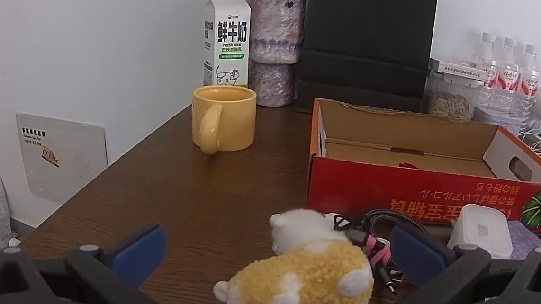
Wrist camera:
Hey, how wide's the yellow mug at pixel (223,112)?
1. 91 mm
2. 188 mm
1
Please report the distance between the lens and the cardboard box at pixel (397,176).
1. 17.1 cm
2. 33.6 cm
2
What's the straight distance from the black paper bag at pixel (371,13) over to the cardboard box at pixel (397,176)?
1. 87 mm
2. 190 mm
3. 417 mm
3
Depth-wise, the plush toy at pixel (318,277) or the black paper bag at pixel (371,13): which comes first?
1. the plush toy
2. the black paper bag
1
